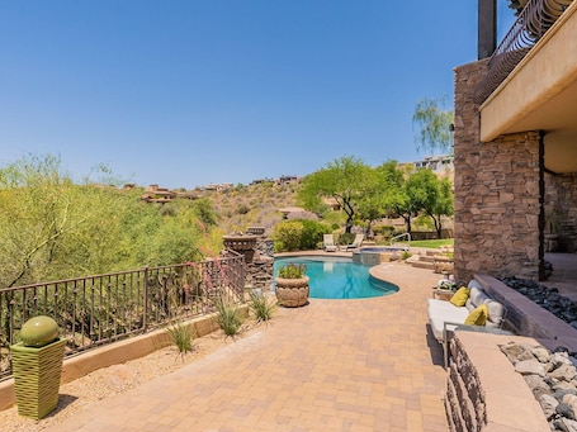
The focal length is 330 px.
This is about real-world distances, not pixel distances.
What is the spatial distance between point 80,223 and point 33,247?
74 centimetres

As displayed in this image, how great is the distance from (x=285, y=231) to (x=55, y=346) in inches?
698

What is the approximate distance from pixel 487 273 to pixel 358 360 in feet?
14.1

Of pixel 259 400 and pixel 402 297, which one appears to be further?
pixel 402 297

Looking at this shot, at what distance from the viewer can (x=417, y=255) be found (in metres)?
14.8

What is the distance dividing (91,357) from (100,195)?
371cm

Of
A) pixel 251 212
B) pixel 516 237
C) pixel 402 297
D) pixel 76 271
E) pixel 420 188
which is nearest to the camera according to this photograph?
pixel 76 271

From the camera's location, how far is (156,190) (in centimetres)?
3906

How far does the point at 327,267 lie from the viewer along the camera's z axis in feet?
53.5

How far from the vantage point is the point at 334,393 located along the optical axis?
3.69 metres

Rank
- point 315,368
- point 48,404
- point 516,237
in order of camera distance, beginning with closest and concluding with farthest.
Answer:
point 48,404 → point 315,368 → point 516,237

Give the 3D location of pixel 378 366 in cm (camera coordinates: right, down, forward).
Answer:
(121, 205, 441)

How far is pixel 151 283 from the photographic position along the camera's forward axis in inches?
255

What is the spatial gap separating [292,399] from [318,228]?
18.6 metres

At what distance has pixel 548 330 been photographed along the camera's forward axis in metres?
3.58

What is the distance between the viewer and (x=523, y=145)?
6.79 metres

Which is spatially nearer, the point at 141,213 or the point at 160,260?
the point at 160,260

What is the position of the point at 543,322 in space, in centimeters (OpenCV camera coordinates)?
(296, 124, 384)

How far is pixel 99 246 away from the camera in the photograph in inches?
234

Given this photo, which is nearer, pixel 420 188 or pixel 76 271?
pixel 76 271

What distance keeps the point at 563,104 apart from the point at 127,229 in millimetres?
8796

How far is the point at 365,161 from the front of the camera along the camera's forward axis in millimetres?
25322

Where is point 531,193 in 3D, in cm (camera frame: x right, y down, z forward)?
(496, -46, 677)
